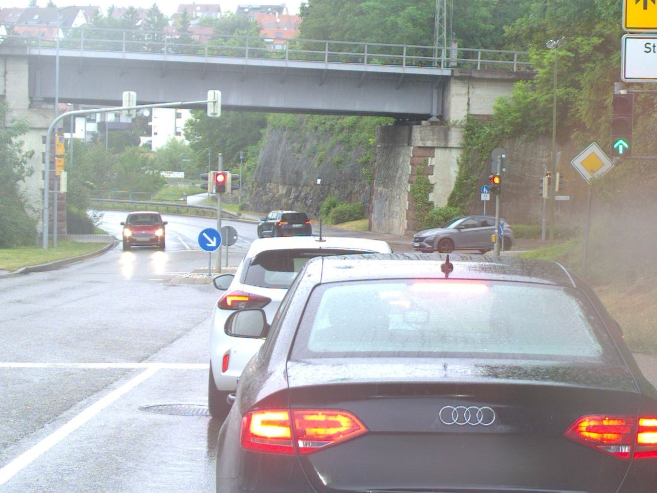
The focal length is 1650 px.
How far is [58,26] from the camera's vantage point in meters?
76.5

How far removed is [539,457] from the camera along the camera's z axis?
5.50 metres

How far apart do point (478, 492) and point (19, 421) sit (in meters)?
7.80

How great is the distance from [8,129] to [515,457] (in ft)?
209

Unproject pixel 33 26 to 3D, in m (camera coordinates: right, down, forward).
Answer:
(-13.54, -10.05, 76.36)

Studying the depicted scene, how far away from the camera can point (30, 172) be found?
221 feet

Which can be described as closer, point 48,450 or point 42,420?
point 48,450

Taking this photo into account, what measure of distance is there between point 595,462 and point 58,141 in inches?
2878

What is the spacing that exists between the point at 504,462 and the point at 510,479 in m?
0.09

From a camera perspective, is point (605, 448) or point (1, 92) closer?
point (605, 448)

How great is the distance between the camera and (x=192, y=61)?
3102 inches

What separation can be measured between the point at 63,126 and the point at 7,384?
62.5 m

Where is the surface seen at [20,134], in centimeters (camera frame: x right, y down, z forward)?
(-1239, -446, 6698)

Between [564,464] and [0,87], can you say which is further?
[0,87]

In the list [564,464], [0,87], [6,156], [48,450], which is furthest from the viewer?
[0,87]

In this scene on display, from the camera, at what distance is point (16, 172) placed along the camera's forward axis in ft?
219

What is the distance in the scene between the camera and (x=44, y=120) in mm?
76924

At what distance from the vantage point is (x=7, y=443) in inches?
457

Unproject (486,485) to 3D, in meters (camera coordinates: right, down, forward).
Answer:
(0.53, 0.79, 5.49)

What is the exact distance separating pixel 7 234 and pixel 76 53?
13.6 m

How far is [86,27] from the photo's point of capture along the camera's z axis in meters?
76.7

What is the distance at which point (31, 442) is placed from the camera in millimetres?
11491

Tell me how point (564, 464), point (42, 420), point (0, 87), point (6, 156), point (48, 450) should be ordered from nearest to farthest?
point (564, 464), point (48, 450), point (42, 420), point (6, 156), point (0, 87)
